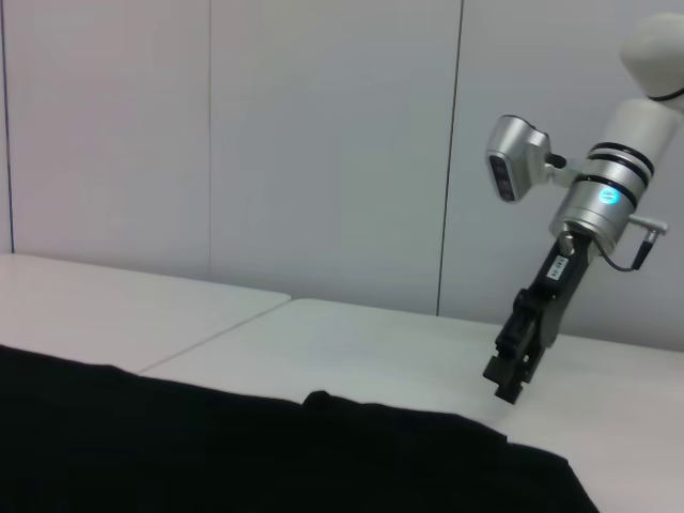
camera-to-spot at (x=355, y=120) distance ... 89.6cm
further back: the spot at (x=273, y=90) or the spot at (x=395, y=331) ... the spot at (x=273, y=90)
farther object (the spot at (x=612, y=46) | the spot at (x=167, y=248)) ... the spot at (x=167, y=248)
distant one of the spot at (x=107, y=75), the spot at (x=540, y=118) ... the spot at (x=107, y=75)
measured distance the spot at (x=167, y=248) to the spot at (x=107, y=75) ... 27.9cm
